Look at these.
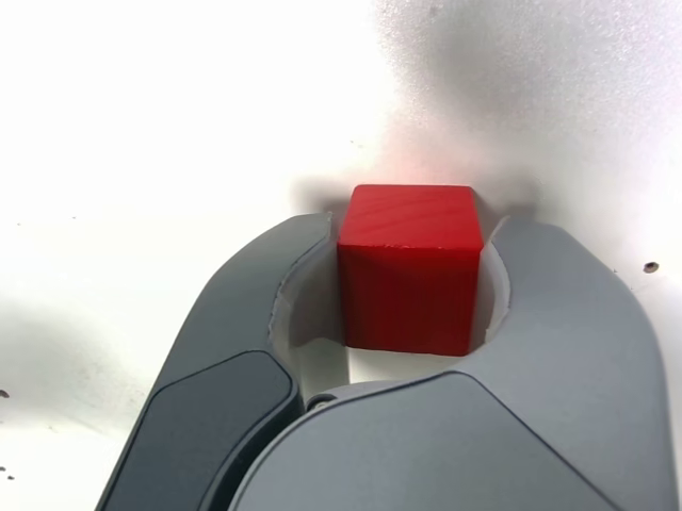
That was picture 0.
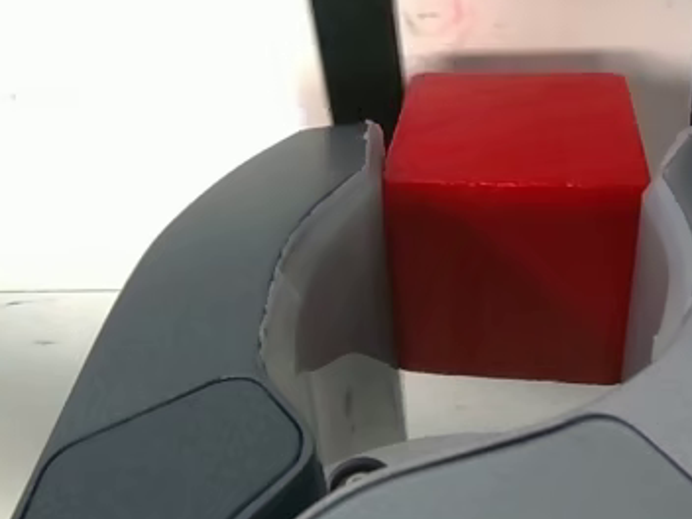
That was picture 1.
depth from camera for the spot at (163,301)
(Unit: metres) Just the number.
0.088
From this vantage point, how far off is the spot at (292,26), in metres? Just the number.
0.160
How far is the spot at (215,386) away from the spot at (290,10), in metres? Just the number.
0.103
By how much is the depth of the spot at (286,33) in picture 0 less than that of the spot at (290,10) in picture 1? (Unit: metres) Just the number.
0.033
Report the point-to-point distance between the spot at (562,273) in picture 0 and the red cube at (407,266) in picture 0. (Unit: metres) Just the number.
0.040
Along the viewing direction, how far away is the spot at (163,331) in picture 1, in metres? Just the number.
0.084
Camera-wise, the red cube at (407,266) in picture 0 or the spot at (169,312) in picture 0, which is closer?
red cube at (407,266) in picture 0
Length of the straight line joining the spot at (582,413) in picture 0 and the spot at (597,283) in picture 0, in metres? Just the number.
0.032
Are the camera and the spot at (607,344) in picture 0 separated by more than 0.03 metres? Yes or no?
yes
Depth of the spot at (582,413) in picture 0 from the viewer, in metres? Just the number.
0.056
